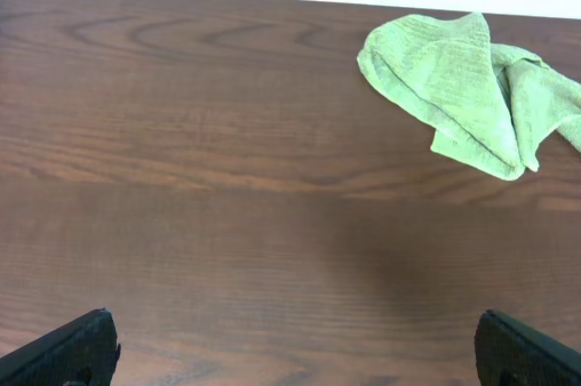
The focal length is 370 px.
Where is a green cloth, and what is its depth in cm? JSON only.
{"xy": [478, 87], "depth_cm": 42.4}
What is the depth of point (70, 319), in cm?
34.1
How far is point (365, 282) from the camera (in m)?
0.368
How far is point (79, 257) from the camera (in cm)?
36.9
